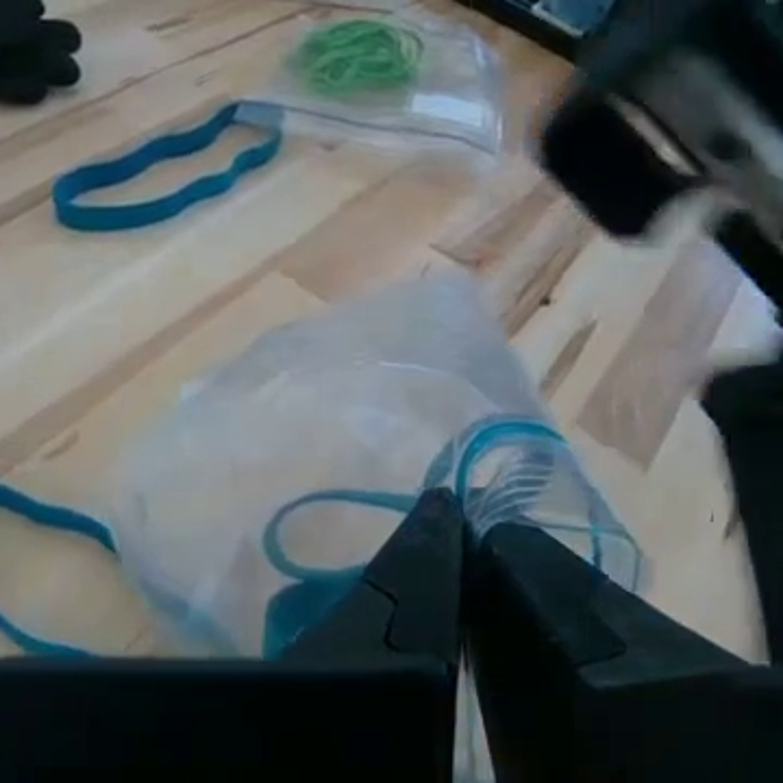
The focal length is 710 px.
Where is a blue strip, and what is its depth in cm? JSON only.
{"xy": [131, 216], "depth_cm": 37.7}
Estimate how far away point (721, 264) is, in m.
0.476
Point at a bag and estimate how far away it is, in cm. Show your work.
Pixel: (388, 79)
Edge pixels: (280, 64), (500, 94)
Apparent span = sqrt((500 - 280)^2 + (94 - 64)^2) = 222 px
True span: about 16.6 cm
Depth = focal length * true span / apparent span = 710 * 16.6 / 222 = 53.1 cm
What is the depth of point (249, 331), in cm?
35.5
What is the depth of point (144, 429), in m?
0.309
